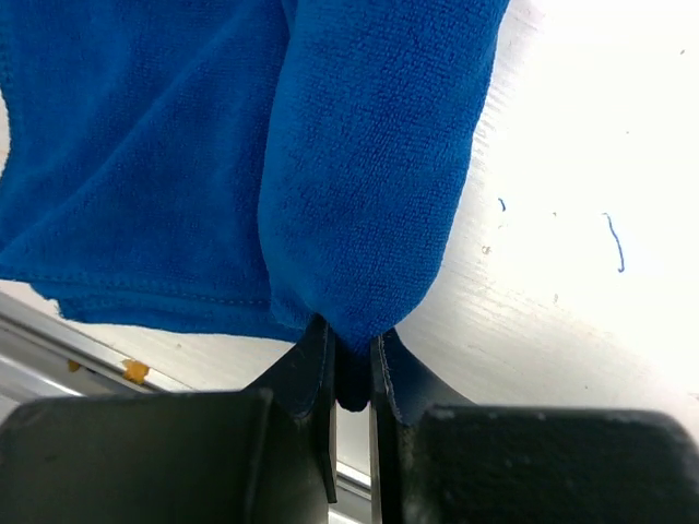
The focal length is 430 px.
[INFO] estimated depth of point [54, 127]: 16 centimeters
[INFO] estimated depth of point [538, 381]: 17 centimeters
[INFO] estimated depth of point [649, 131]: 15 centimeters
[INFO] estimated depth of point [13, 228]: 16 centimeters
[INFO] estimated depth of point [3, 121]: 16 centimeters
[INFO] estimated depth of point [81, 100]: 15 centimeters
